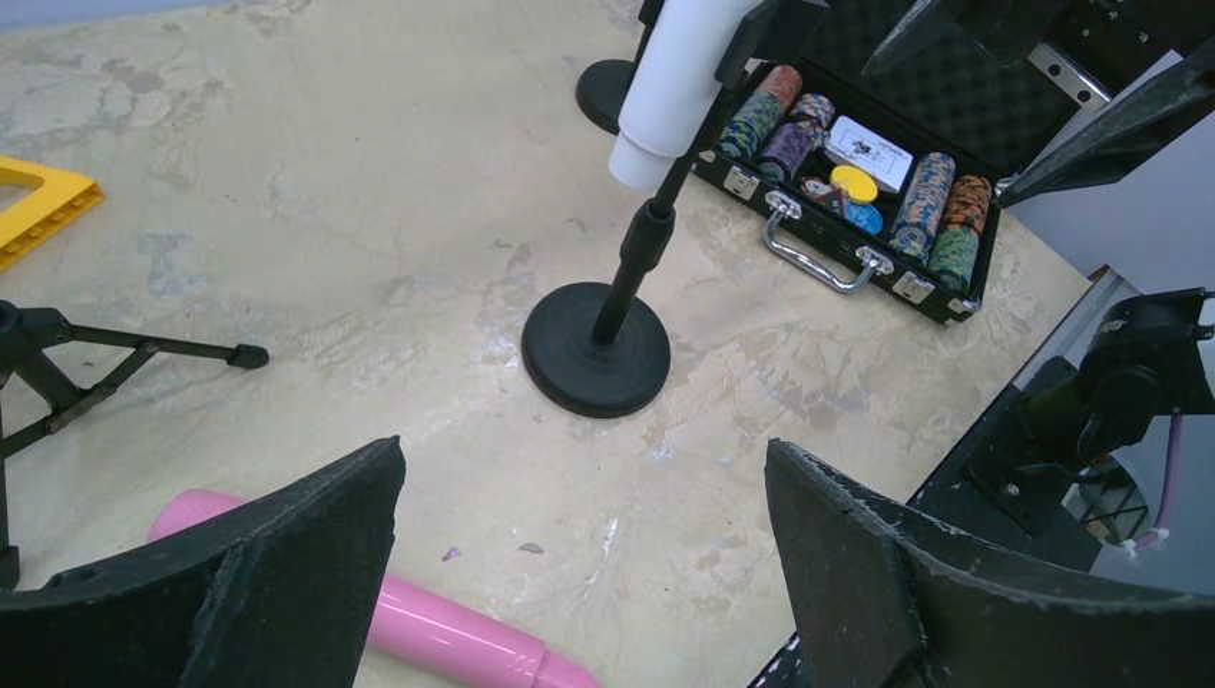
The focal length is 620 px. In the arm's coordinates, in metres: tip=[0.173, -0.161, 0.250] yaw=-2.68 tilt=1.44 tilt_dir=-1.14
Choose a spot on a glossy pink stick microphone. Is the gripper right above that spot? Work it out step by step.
Glossy pink stick microphone: at (431, 631)
Spot straight below the gripper: (500, 620)
Offset right in the picture ≈ -0.033 m
Offset up in the picture ≈ -0.008 m
Picture right, in the arm's axes = (cos(yaw), sin(yaw)) = (cos(-2.68), sin(-2.68)) = (-0.895, -0.445)
Picture up, in the arm's axes = (-sin(yaw), cos(yaw)) = (0.445, -0.895)
Move = offset right · picture right + offset up · picture up = -0.033 · (-0.895, -0.445) + (-0.008) · (0.445, -0.895) = (0.026, 0.022) m
New position = tip + move = (0.173, -0.161) + (0.026, 0.022) = (0.199, -0.139) m
Distance to move = √(0.026² + 0.022²) = 0.034 m
Lined up (within 0.02 m)? 0.034 ≥ 0.02, so no
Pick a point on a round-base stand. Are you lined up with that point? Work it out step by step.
Round-base stand: at (601, 380)
Spot straight below the gripper: (500, 620)
Offset right in the picture ≈ 0.053 m
Offset up in the picture ≈ 0.161 m
Picture right, in the arm's axes = (cos(yaw), sin(yaw)) = (cos(-2.68), sin(-2.68)) = (-0.895, -0.445)
Picture up, in the arm's axes = (-sin(yaw), cos(yaw)) = (0.445, -0.895)
Move = offset right · picture right + offset up · picture up = 0.053 · (-0.895, -0.445) + 0.161 · (0.445, -0.895) = (0.024, -0.168) m
New position = tip + move = (0.173, -0.161) + (0.024, -0.168) = (0.197, -0.329) m
Distance to move = √(0.024² + (-0.168)²) = 0.170 m
Lined up (within 0.02 m)? 0.170 ≥ 0.02, so no
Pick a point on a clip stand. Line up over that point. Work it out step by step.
Clip stand: at (36, 328)
Spot straight below the gripper: (500, 620)
Offset right in the picture ≈ -0.226 m
Offset up in the picture ≈ 0.099 m
Picture right, in the arm's axes = (cos(yaw), sin(yaw)) = (cos(-2.68), sin(-2.68)) = (-0.895, -0.445)
Picture up, in the arm's axes = (-sin(yaw), cos(yaw)) = (0.445, -0.895)
Move = offset right · picture right + offset up · picture up = -0.226 · (-0.895, -0.445) + 0.099 · (0.445, -0.895) = (0.246, 0.012) m
New position = tip + move = (0.173, -0.161) + (0.246, 0.012) = (0.419, -0.149) m
Distance to move = √(0.246² + 0.012²) = 0.246 m
Lined up to begin with (within 0.02 m)? 0.246 ≥ 0.02, so no
